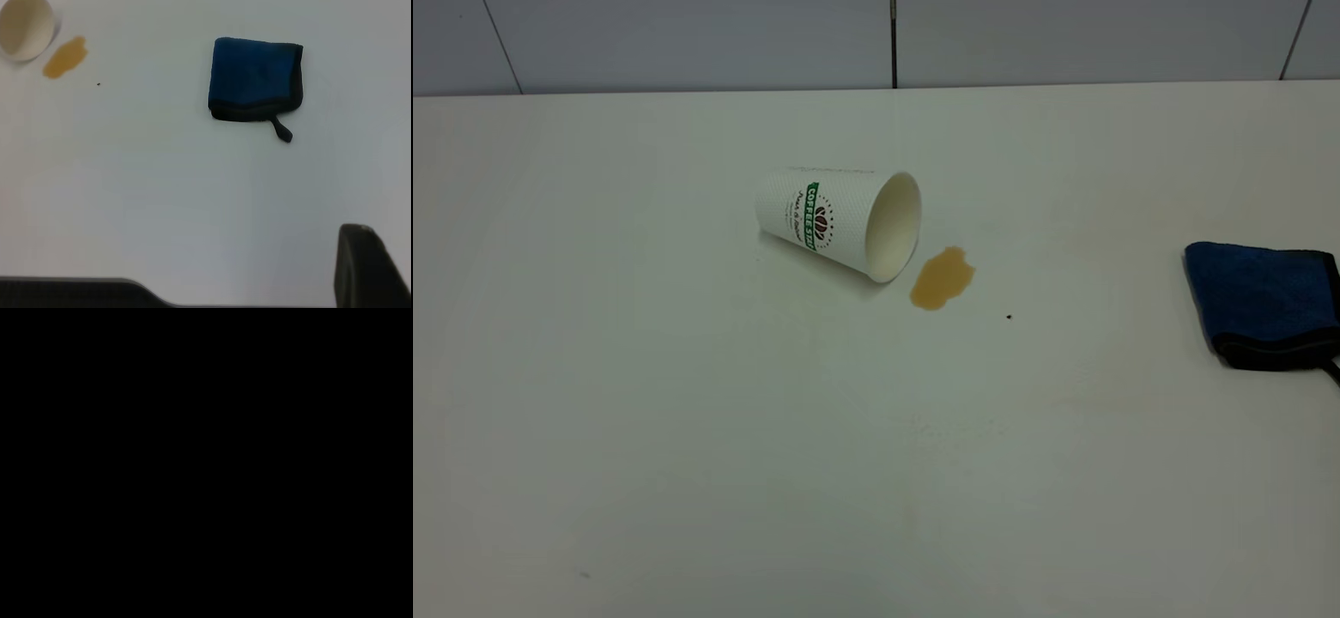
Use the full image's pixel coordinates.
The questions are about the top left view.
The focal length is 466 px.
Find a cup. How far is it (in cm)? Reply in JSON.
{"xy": [22, 25], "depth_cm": 62.3}
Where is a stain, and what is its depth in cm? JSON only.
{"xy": [64, 56], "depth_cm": 63.0}
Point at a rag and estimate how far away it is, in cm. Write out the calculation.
Location: (255, 79)
Edges: (210, 84), (302, 94)
Size in the image = √((302 - 210)² + (94 - 84)²) = 93 px
Physical size ≈ 11.5 cm
Depth = focal length · physical size / size in the image = 466 · 11.5 / 93 = 57.6 cm
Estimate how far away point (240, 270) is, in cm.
47.4
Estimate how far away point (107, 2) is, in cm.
68.1
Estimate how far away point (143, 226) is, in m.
0.502
